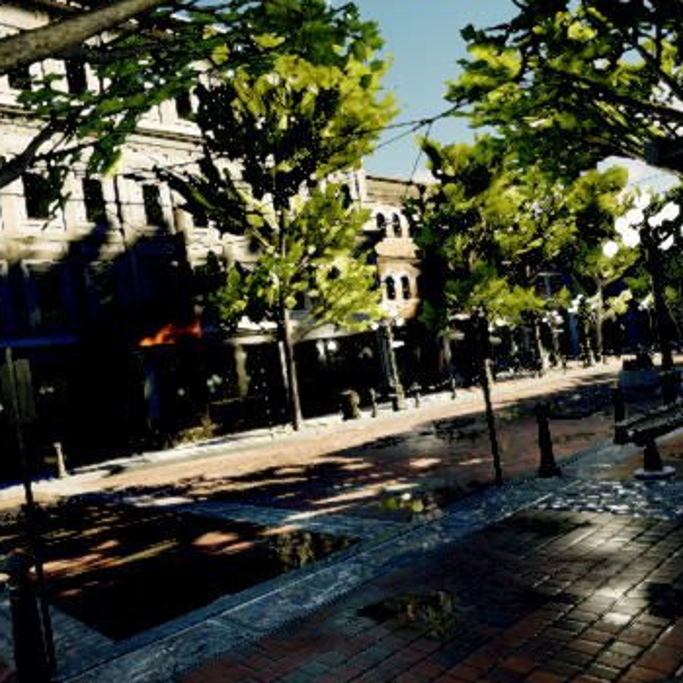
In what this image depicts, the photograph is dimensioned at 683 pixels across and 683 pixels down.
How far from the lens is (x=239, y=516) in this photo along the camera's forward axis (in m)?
8.63

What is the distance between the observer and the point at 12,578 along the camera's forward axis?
3.61m

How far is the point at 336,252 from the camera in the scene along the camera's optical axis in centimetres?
1860

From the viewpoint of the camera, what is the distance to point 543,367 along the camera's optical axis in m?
28.7

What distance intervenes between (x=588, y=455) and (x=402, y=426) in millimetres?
9076

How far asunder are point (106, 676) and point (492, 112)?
9.20 metres

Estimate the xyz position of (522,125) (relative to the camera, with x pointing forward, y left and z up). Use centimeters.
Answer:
(1024, -304, 358)

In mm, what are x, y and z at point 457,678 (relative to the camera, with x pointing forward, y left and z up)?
(3144, -609, -1740)

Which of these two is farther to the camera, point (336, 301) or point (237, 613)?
point (336, 301)

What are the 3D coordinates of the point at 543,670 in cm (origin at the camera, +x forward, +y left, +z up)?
(306, -104, -168)

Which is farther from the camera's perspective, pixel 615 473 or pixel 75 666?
pixel 615 473

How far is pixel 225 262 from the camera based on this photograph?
2228 centimetres

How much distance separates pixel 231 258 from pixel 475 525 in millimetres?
18024

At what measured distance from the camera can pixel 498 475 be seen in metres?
7.14

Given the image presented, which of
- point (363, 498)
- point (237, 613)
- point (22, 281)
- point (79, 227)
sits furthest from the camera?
point (79, 227)

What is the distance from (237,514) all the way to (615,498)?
16.8ft

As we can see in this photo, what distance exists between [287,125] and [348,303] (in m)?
5.37

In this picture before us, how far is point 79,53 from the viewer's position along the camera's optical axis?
9.16 ft

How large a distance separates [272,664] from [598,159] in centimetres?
1072

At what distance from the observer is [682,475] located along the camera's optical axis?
6433 millimetres

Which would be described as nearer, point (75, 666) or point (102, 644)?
point (75, 666)

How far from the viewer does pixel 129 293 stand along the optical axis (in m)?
20.2

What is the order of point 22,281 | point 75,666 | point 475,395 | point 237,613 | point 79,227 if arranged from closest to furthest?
1. point 75,666
2. point 237,613
3. point 22,281
4. point 79,227
5. point 475,395
